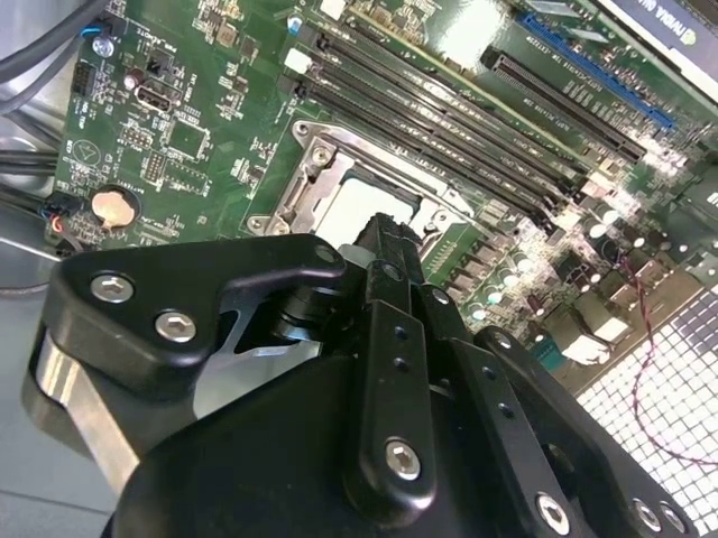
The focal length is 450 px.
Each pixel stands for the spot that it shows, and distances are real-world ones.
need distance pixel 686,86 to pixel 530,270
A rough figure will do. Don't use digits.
fourteen centimetres

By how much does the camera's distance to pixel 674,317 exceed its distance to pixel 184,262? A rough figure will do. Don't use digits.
fifteen centimetres

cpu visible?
yes

